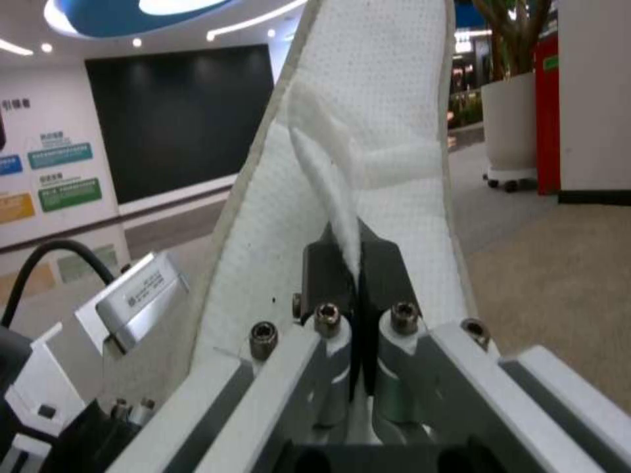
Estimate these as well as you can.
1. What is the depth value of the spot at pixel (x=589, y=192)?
1.34 m
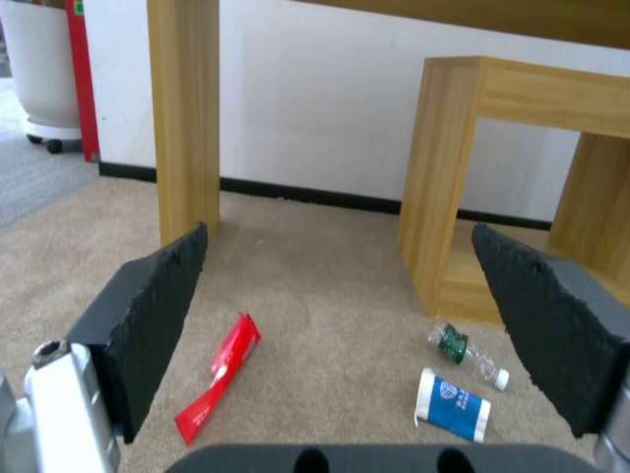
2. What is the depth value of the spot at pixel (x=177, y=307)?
0.09 m
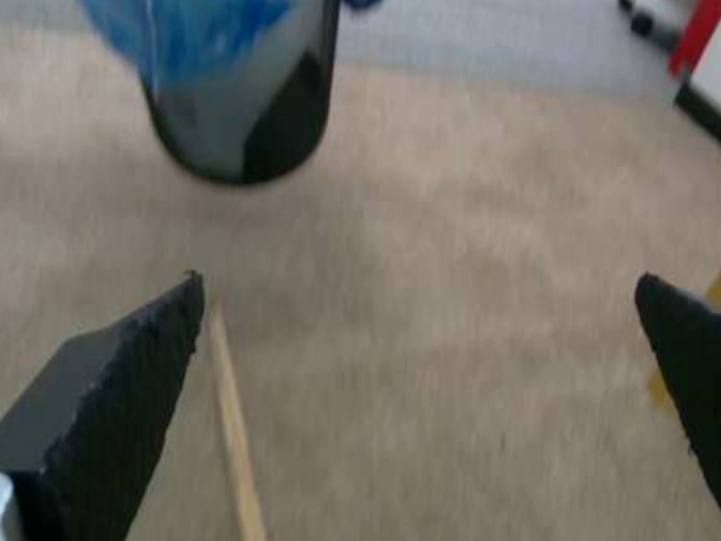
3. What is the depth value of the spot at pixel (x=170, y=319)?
0.10 m
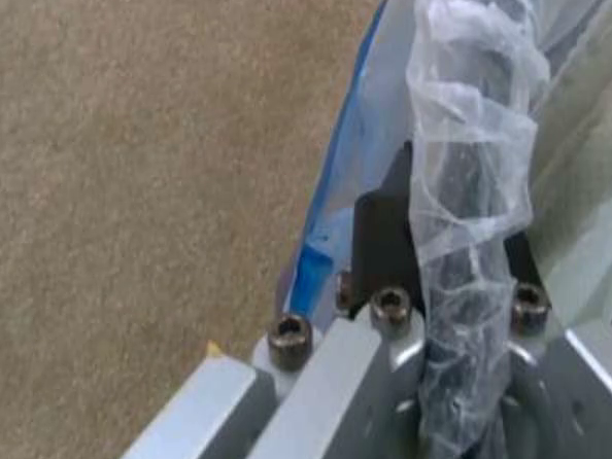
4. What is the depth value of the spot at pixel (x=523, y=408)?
0.09 m
